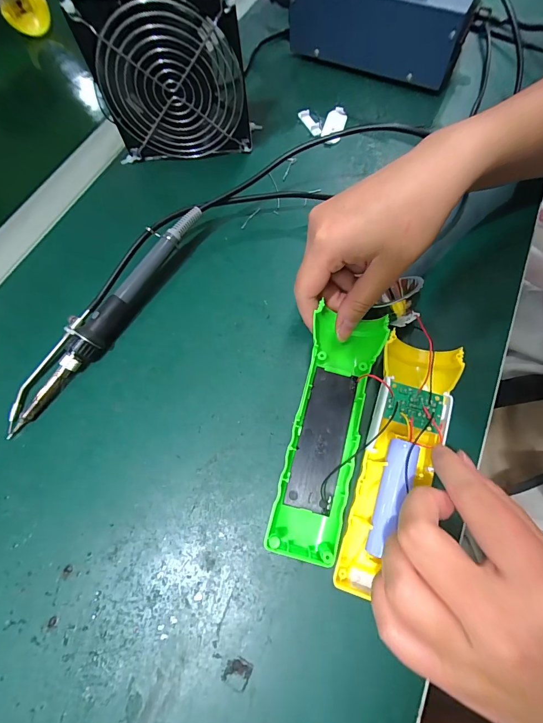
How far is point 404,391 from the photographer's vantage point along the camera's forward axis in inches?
8.58

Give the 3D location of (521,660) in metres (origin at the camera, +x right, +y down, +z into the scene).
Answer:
(0.090, 0.107, 0.119)

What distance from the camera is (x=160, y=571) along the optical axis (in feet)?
0.704

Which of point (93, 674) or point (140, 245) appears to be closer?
point (93, 674)

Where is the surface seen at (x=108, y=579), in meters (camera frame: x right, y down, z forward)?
(-0.099, 0.133, 0.215)

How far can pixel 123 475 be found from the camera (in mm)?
237

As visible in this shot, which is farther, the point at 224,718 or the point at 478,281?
the point at 478,281

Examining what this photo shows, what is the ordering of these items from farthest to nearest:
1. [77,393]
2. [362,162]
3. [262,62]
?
1. [262,62]
2. [362,162]
3. [77,393]

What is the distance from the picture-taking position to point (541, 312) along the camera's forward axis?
33.2 centimetres

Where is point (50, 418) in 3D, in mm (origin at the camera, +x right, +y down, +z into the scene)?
(-157, 40, 252)

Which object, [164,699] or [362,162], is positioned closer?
[164,699]

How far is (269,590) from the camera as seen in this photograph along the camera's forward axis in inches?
8.16

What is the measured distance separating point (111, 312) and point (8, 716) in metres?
0.238

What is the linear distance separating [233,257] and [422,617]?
271 mm

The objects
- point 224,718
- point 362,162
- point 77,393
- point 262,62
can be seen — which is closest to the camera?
point 224,718

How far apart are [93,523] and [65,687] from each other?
82 mm

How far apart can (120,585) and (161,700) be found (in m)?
0.062

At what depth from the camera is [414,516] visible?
0.146 meters

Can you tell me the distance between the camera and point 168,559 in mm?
217

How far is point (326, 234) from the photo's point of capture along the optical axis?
201 mm

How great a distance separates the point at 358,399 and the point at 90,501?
0.190 metres

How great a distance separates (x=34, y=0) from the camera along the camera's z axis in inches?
17.08

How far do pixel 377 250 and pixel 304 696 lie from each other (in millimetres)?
256
